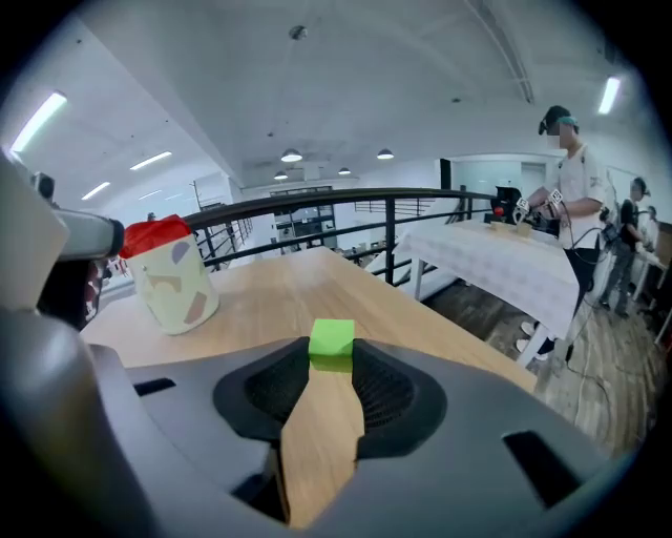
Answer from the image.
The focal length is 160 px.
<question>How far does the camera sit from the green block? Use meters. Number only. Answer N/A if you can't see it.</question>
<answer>0.110</answer>
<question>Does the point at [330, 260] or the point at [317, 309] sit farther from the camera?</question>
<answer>point at [330, 260]</answer>
